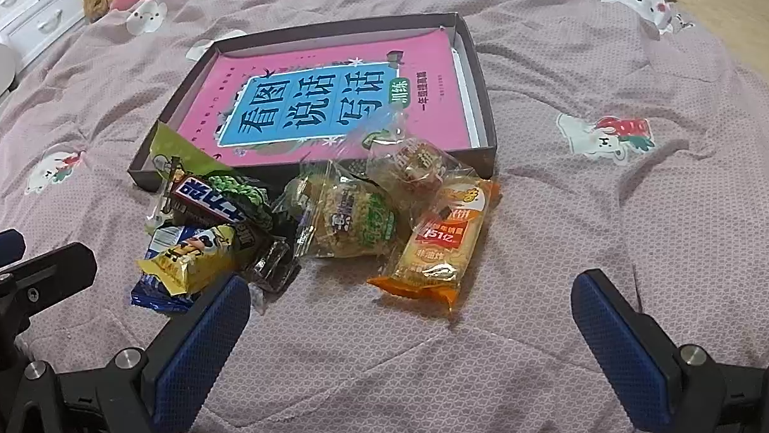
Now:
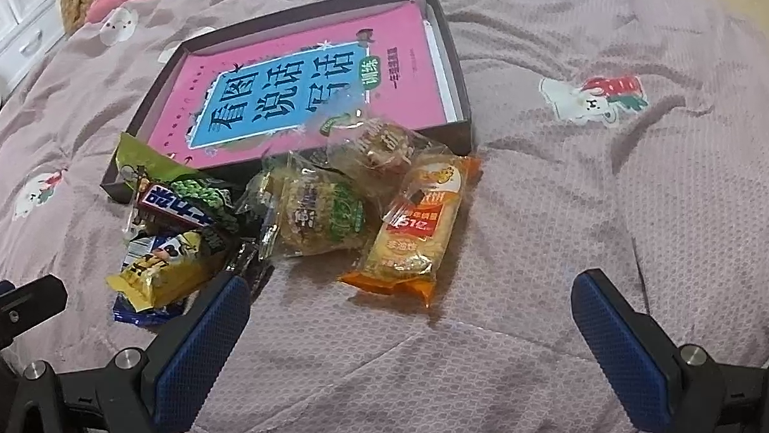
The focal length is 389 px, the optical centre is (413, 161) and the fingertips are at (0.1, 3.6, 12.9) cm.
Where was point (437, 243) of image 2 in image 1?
[462, 255]
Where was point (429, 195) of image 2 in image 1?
[456, 212]
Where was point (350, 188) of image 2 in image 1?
[383, 199]
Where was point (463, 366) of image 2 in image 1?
[476, 367]
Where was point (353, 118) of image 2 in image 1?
[393, 135]
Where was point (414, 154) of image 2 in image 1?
[446, 174]
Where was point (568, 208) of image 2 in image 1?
[578, 234]
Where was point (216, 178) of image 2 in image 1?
[252, 177]
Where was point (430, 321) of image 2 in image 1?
[449, 325]
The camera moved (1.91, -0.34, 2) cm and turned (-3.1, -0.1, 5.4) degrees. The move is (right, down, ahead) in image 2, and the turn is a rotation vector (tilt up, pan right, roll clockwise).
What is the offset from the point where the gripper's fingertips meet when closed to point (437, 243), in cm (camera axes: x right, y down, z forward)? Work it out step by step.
Match in image 1: (462, 255)
Lens distortion: small
Corrected for the turn = (462, 255) rotated by (3.1, 0.1, -5.4) degrees = (470, 228)
Disparity in x = 470 − 437 = 33 px
Pixels from centre = 470 − 413 = 57 px
Depth = (focal length × move right − pixels from centre × move ahead) / disparity = (389 × 1.91 − 57 × 2) / 33 = (742.99 − 114) / 33 = 628.99 / 33 = 19.1 cm
Right of the camera = (x − centre x) × depth / focal length = (437 − 413) × 19.1 / 389 = 1.2 cm
Down from the camera = (y − centre y) × depth / focal length = (243 − 161) × 19.1 / 389 = 4.0 cm
From the fingertips = (right, down, depth) − fingertips = (1.2, 4.0, 19.1) − (0.1, 3.6, 12.9) = (1.1, 0.4, 6.2) cm
Between the fingers? no
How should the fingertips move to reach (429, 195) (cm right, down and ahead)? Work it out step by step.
Match in image 1: (456, 212)
Lens distortion: small
Corrected for the turn = (456, 212) rotated by (3.1, 0.1, -5.4) degrees = (460, 186)
Disparity in x = 460 − 429 = 31 px
Pixels from centre = 460 − 413 = 47 px
Depth = (focal length × move right − pixels from centre × move ahead) / disparity = (389 × 1.91 − 47 × 2) / 31 = (742.99 − 94) / 31 = 648.99 / 31 = 20.9 cm
Right of the camera = (x − centre x) × depth / focal length = (429 − 413) × 20.9 / 389 = 0.9 cm
Down from the camera = (y − centre y) × depth / focal length = (195 − 161) × 20.9 / 389 = 1.8 cm
From the fingertips = (right, down, depth) − fingertips = (0.9, 1.8, 20.9) − (0.1, 3.6, 12.9) = (0.8, -1.8, 8.0) cm
Between the fingers? no
